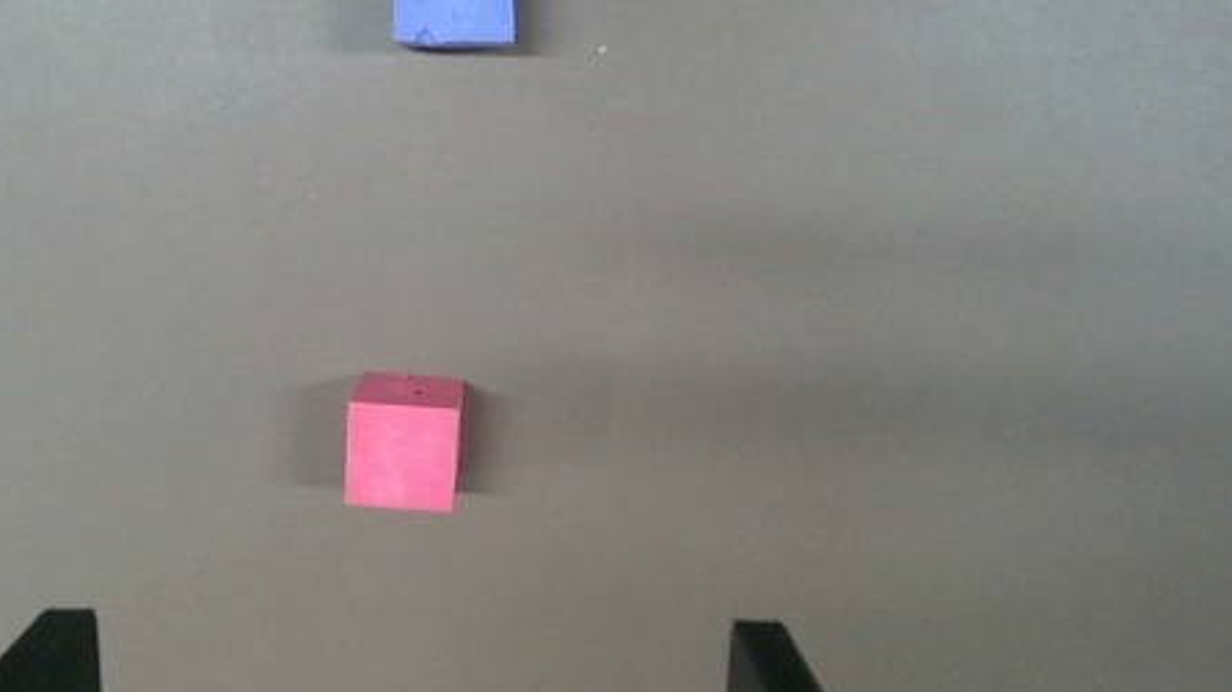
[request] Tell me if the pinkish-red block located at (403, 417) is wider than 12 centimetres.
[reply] no
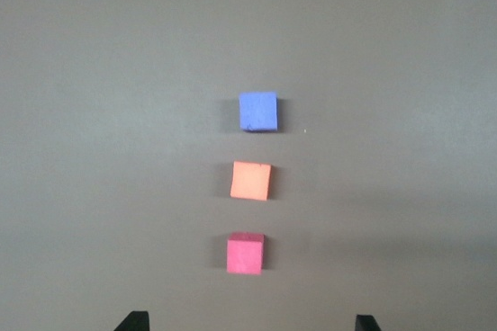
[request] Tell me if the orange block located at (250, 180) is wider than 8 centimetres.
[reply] no
